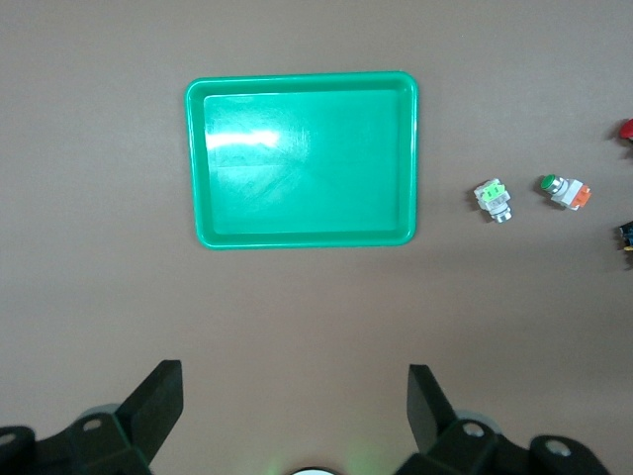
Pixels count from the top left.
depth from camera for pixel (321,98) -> 22.4 in.
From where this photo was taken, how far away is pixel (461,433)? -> 4.1 in.
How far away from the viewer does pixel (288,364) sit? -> 25.9 in.
